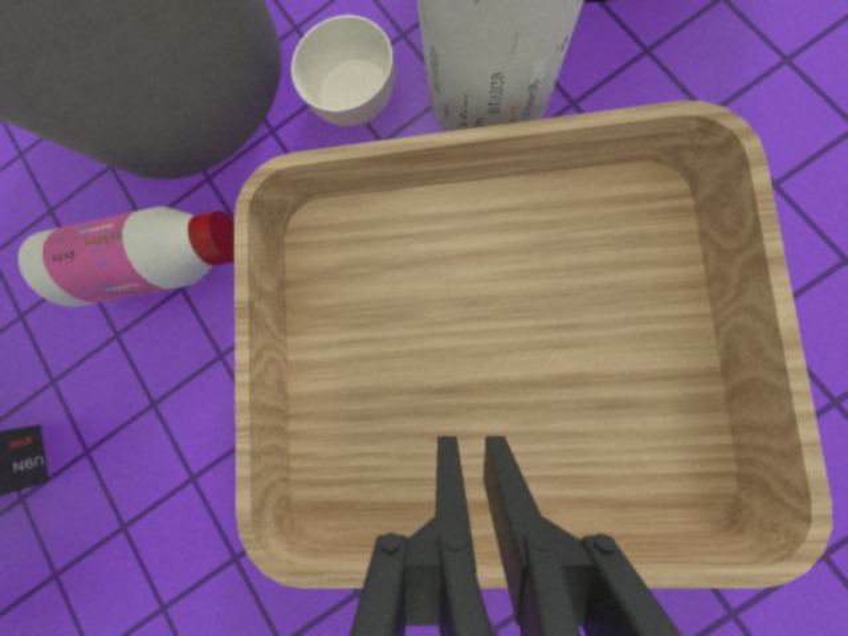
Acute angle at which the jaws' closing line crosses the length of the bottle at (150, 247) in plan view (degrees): 9
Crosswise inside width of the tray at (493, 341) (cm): 20
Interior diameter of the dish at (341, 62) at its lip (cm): 6
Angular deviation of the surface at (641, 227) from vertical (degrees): 90
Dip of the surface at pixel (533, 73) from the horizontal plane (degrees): 90
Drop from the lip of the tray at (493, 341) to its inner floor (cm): 4
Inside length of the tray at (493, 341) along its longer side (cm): 24
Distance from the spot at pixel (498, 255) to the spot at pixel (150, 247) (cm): 19
